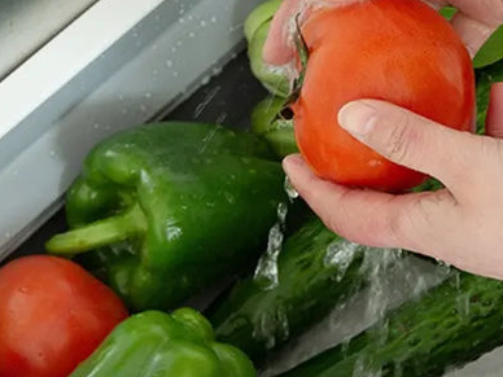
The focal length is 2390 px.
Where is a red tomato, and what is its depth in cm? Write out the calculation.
Location: (379, 71)
Endpoints: (316, 172), (428, 7)
Size in the image = √((428 - 316)² + (172 - 7)²) = 199 px
Actual size ≈ 6.7 cm
Depth = focal length × actual size / size in the image = 2390 × 6.7 / 199 = 80.5 cm
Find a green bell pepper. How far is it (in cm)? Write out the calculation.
Location: (173, 210)
Endpoints: (48, 249), (281, 171)
Size in the image = √((281 - 48)² + (249 - 171)²) = 246 px
Actual size ≈ 9.5 cm
Depth = focal length × actual size / size in the image = 2390 × 9.5 / 246 = 92.3 cm
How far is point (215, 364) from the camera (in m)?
0.870
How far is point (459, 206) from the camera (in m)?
0.791
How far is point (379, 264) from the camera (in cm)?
94.0
